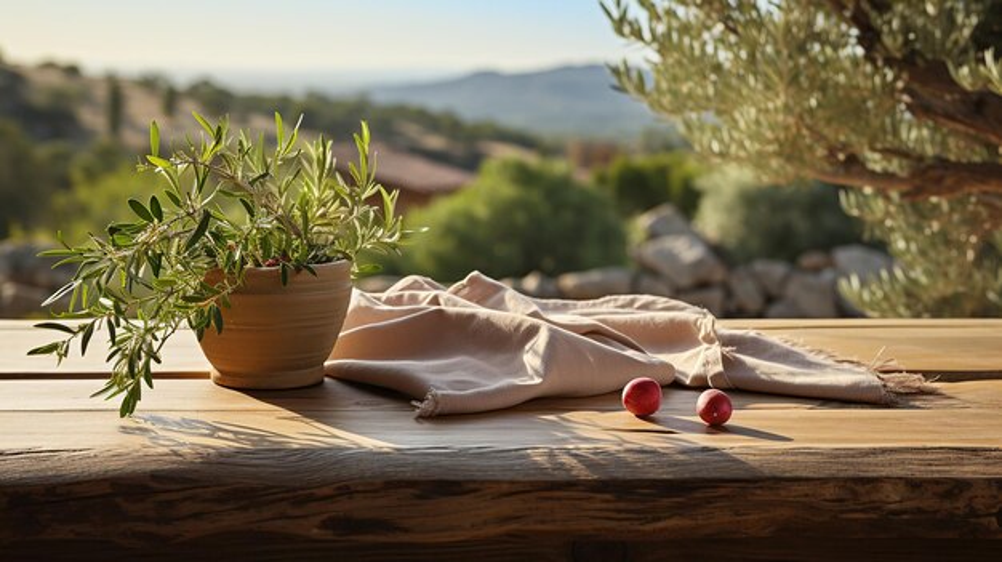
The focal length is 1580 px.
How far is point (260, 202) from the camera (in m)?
1.28
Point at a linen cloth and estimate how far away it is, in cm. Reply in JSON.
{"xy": [565, 349], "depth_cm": 133.8}
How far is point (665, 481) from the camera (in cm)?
115.6
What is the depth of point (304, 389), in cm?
134.1
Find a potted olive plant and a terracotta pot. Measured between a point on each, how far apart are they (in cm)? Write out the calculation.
Potted olive plant: pixel (231, 261), depth ≈ 125.0 cm
Terracotta pot: pixel (279, 329), depth ≈ 129.6 cm
Gap across the image ≈ 6.3 cm
Depth gap = 129.6 - 125.0 = 4.6 cm
Distance = √(gap across the image² + depth gap²) = √(6.3² + 4.6²) = 7.8 cm
